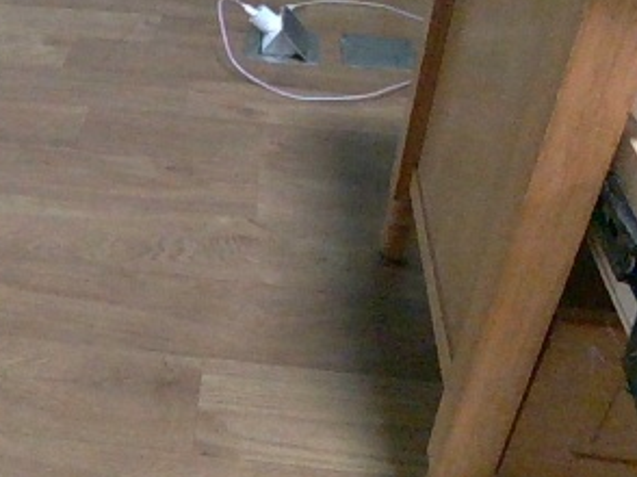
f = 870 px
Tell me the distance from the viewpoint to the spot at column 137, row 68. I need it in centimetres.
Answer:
130.4
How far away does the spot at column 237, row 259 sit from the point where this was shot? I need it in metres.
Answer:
0.985
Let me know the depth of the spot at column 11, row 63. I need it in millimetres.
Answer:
1264
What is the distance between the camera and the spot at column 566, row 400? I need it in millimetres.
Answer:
593
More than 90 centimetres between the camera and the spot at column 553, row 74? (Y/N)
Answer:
N.
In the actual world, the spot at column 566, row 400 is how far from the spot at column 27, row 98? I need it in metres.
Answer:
0.880
